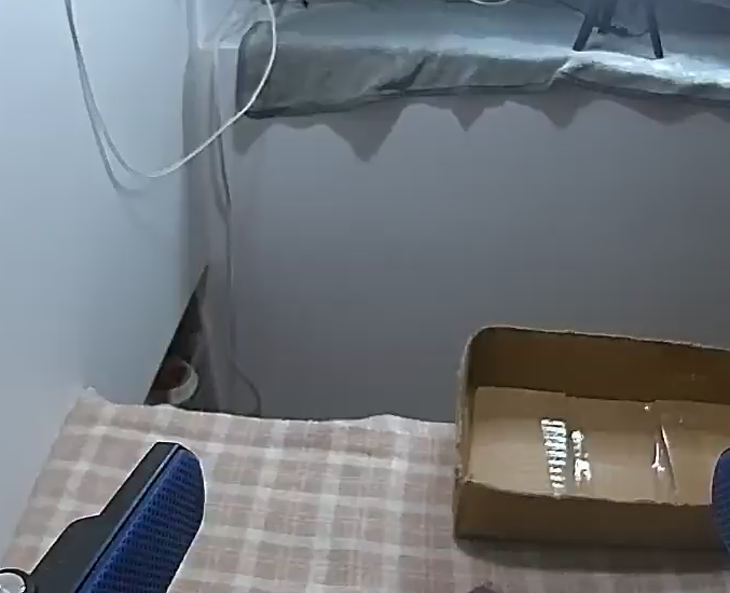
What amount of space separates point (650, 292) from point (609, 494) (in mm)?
556

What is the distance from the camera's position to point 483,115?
2.649ft

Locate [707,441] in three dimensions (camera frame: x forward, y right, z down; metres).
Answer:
(0.497, 0.284, 0.127)

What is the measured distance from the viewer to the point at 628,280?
3.036 ft

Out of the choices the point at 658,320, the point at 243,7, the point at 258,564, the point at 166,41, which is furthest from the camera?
the point at 658,320

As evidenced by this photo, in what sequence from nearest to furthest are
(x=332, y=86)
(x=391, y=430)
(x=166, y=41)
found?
(x=391, y=430) < (x=166, y=41) < (x=332, y=86)

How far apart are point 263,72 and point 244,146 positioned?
111mm

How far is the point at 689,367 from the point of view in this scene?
521 millimetres

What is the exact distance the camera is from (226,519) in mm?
457

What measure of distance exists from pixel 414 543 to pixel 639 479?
183 mm

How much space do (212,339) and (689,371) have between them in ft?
2.414

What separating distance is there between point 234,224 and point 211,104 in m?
0.184

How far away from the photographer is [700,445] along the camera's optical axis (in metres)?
0.493

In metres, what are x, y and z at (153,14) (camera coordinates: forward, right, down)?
(0.648, -0.237, -0.298)

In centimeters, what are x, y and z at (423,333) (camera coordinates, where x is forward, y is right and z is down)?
(101.1, 8.8, 5.7)

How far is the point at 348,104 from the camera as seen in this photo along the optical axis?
80.7 centimetres

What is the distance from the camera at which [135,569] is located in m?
0.091

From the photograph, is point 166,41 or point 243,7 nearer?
point 166,41

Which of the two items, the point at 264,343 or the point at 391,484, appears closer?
the point at 391,484

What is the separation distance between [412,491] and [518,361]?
0.479ft

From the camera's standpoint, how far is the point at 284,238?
36.85 inches

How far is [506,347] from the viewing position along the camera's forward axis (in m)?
0.542
